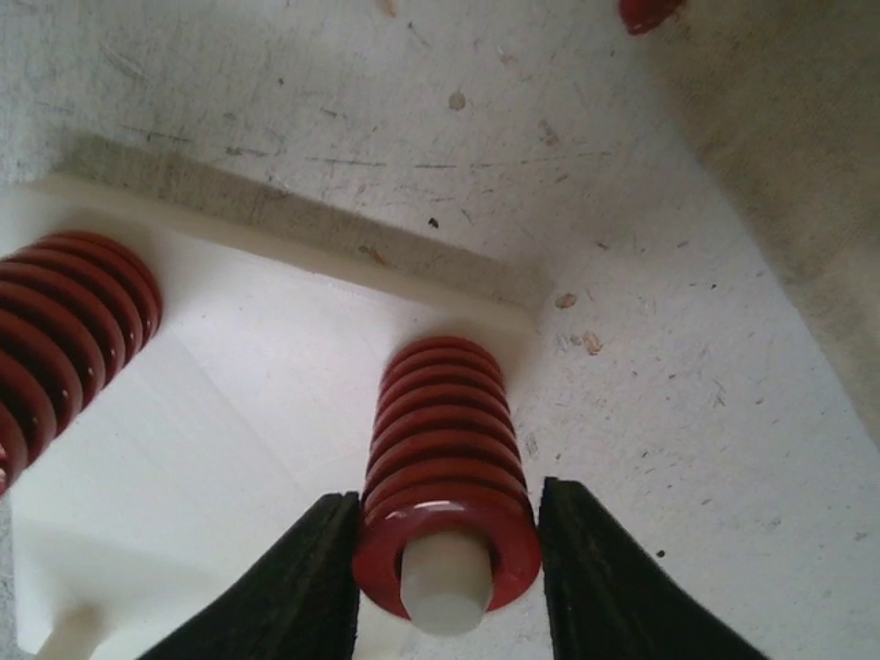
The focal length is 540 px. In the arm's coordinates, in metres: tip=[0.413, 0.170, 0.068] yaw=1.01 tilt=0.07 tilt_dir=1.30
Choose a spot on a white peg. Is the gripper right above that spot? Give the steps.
White peg: pixel (444, 585)
Spot straight below the gripper: (441, 512)
Offset right in the image: about 0.000 m
Offset up in the image: about 0.008 m, after correcting for the viewing angle (in raw pixels, the point is below the landing spot)
Image right, in the arm's axes = (cos(yaw), sin(yaw)) = (cos(1.01), sin(1.01)) = (0.532, 0.847)
Image up, in the arm's axes = (-sin(yaw), cos(yaw)) = (-0.847, 0.532)
Move = offset right * image right + offset up * image up = 0.000 * (0.532, 0.847) + 0.008 * (-0.847, 0.532) = (-0.007, 0.004) m
Goal = tip + move = (0.413, 0.170) + (-0.007, 0.004) = (0.406, 0.174) m
Length of the move = sqrt((-0.007)^2 + 0.004^2) = 0.008 m
Lined up (within 0.02 m)? 0.008 < 0.02, so yes
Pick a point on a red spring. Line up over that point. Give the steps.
Red spring: pixel (443, 454)
Spot straight below the gripper: (441, 512)
Offset right in the image: about 0.001 m
Offset up in the image: about 0.015 m
Image right, in the arm's axes = (cos(yaw), sin(yaw)) = (cos(1.01), sin(1.01)) = (0.532, 0.847)
Image up, in the arm's axes = (-sin(yaw), cos(yaw)) = (-0.847, 0.532)
Move = offset right * image right + offset up * image up = 0.001 * (0.532, 0.847) + 0.015 * (-0.847, 0.532) = (-0.012, 0.009) m
Goal = tip + move = (0.413, 0.170) + (-0.012, 0.009) = (0.401, 0.179) m
Length of the move = sqrt((-0.012)^2 + 0.009^2) = 0.015 m
Lined up to begin with (within 0.02 m)? 0.015 < 0.02, so yes
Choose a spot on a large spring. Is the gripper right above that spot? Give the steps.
Large spring: pixel (443, 413)
Spot straight below the gripper: (441, 512)
Offset right in the image: about 0.002 m
Offset up in the image: about 0.016 m
Image right, in the arm's axes = (cos(yaw), sin(yaw)) = (cos(1.01), sin(1.01)) = (0.532, 0.847)
Image up, in the arm's axes = (-sin(yaw), cos(yaw)) = (-0.847, 0.532)
Move = offset right * image right + offset up * image up = 0.002 * (0.532, 0.847) + 0.016 * (-0.847, 0.532) = (-0.012, 0.010) m
Goal = tip + move = (0.413, 0.170) + (-0.012, 0.010) = (0.401, 0.180) m
Length of the move = sqrt((-0.012)^2 + 0.010^2) = 0.016 m
Lined up (within 0.02 m)? 0.016 < 0.02, so yes
